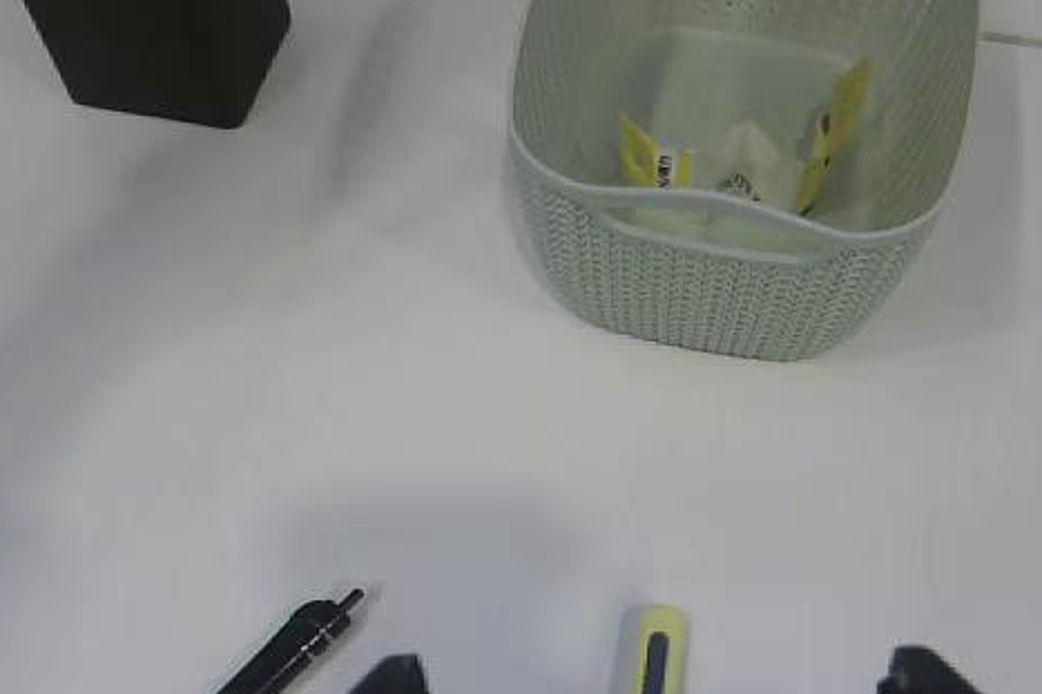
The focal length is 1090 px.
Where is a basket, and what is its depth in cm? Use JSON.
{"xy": [701, 271], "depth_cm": 36.3}
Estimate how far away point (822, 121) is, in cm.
44.7
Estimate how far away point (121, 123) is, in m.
0.47
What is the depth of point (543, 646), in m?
0.36
